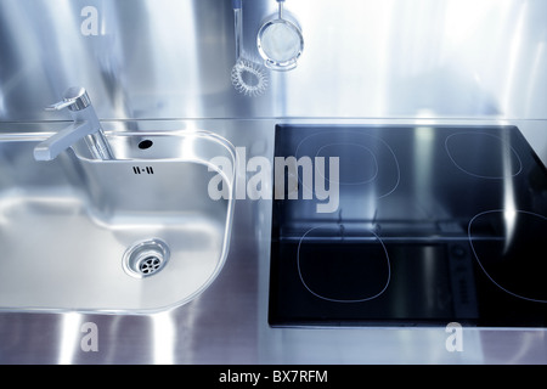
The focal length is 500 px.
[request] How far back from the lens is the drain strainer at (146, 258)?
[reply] Close to 1129 millimetres.
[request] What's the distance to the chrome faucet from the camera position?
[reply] Close to 997 millimetres.
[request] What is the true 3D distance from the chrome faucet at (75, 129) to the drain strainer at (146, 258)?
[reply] Around 324 millimetres, point to point.
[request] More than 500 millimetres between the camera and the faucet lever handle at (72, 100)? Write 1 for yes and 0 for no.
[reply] 1
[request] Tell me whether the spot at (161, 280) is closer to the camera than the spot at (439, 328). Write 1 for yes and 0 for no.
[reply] 0
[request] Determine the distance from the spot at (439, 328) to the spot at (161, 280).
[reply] About 578 millimetres, straight-line.
